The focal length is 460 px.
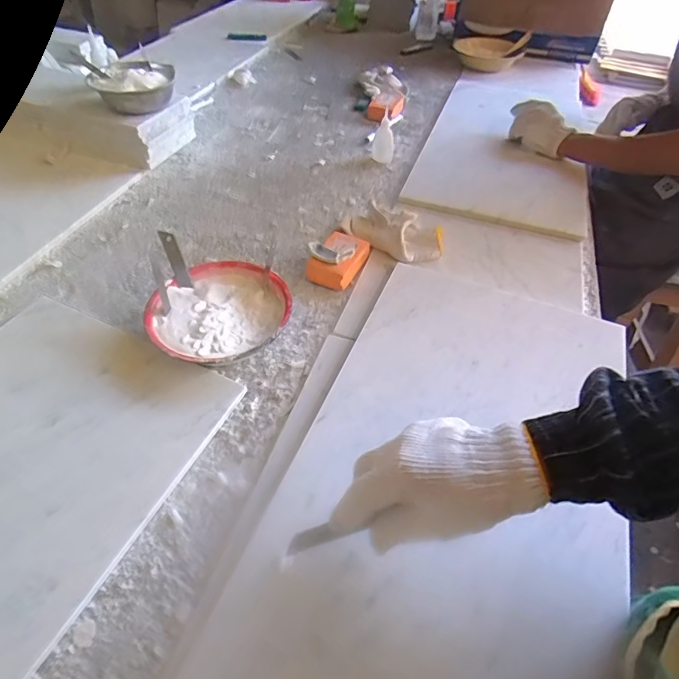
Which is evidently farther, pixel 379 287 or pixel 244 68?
pixel 244 68

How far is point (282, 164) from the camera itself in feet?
2.837

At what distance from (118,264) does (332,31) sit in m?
1.163

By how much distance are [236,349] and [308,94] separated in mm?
824

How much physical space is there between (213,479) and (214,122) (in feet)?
2.610

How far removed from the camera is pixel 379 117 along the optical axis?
0.984 meters

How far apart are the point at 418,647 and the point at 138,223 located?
0.669m

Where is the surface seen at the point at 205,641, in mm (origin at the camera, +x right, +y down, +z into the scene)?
(-102, 230, 349)

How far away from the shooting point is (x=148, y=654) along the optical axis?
1.152 ft

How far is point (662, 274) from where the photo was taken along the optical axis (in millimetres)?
937

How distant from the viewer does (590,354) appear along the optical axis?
55.0 centimetres

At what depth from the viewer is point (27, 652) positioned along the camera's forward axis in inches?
13.62

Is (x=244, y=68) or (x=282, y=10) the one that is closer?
(x=244, y=68)

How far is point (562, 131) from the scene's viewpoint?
836 millimetres

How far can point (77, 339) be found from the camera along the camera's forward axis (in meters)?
0.528

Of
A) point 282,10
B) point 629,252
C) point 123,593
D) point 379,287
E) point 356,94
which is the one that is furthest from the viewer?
point 282,10

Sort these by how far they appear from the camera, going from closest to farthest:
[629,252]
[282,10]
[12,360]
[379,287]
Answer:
1. [12,360]
2. [379,287]
3. [629,252]
4. [282,10]

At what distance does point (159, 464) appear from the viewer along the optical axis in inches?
17.60

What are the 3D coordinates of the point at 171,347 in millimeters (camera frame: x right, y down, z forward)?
(-183, 9, 498)

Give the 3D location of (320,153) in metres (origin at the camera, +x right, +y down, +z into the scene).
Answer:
(-0.037, -0.362, 0.892)

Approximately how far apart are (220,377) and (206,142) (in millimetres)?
586

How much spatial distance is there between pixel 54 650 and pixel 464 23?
158.4cm

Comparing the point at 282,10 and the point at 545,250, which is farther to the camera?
the point at 282,10
